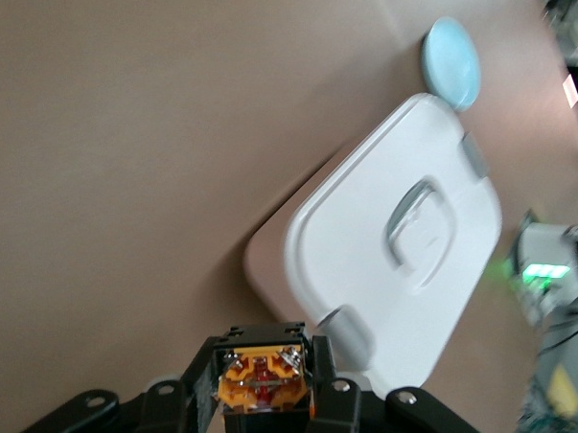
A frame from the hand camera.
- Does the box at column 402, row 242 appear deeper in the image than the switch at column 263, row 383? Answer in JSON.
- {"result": true}
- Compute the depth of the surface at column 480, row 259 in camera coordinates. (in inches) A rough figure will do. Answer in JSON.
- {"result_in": 19}
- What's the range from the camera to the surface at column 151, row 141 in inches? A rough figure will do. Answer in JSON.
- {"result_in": 16}
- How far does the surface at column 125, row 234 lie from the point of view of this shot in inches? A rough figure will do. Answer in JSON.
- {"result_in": 15}
